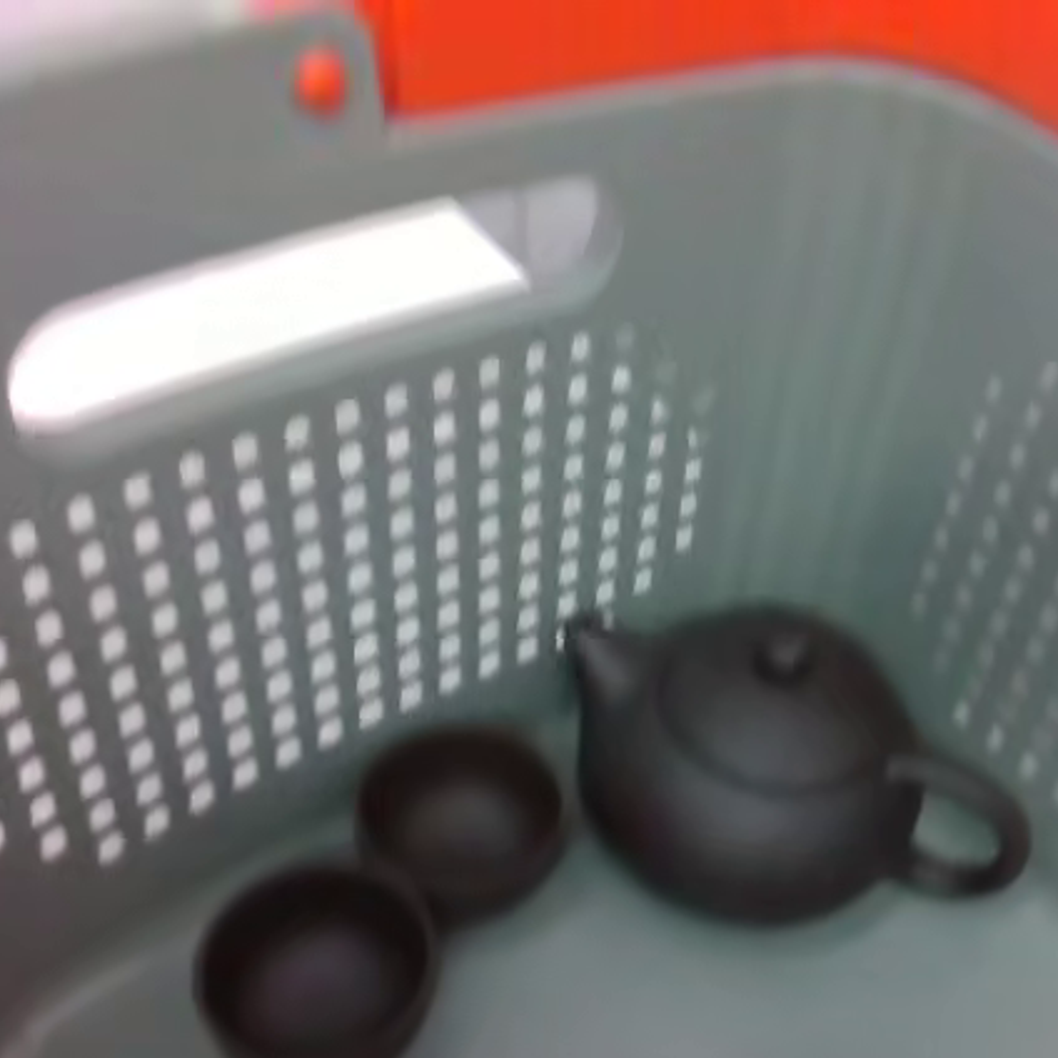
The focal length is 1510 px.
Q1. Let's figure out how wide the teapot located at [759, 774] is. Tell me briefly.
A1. I'd estimate 8.8 cm.

